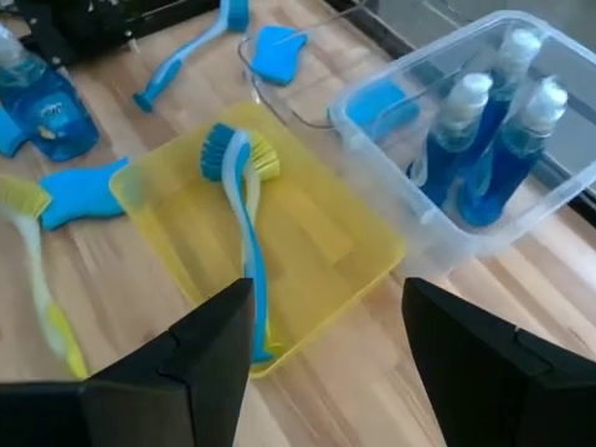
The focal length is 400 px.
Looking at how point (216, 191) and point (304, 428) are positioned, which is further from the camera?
point (216, 191)

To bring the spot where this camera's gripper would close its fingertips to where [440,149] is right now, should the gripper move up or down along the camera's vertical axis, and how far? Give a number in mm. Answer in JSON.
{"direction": "up", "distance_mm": 87}

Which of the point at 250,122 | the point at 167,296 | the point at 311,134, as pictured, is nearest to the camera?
the point at 167,296

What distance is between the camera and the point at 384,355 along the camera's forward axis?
1.264 feet

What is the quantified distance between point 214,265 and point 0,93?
0.283 metres

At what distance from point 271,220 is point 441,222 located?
0.696 feet

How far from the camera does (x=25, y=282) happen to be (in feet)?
1.380

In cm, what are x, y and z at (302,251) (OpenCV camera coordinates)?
(0.5, 3.0, 43.7)

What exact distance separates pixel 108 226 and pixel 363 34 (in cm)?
46.5

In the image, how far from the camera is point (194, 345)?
6.8 centimetres

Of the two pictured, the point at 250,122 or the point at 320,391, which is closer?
the point at 320,391

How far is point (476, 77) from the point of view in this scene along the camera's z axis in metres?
0.334

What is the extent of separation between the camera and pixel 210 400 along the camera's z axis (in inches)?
2.71

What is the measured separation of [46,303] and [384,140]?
419mm

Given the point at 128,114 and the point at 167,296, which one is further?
the point at 128,114

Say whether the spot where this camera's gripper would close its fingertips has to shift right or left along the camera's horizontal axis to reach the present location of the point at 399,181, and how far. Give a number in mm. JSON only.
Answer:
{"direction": "right", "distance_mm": 67}

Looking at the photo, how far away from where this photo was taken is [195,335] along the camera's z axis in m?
0.072

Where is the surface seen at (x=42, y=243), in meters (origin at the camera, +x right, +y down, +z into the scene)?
(-0.282, 0.023, 0.443)

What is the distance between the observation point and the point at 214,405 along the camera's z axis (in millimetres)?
71

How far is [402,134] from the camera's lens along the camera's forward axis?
0.520m

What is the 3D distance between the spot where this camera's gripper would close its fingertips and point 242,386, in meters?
0.034

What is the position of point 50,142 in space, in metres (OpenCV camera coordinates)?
(-0.292, -0.096, 0.472)

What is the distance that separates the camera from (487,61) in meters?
0.422

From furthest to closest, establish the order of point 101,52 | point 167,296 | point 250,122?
point 101,52
point 250,122
point 167,296

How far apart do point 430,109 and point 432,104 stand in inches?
0.41

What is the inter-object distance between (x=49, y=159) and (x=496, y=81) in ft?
1.704

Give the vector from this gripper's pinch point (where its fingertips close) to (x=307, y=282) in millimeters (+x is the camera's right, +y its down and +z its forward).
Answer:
(-1, 43, 311)
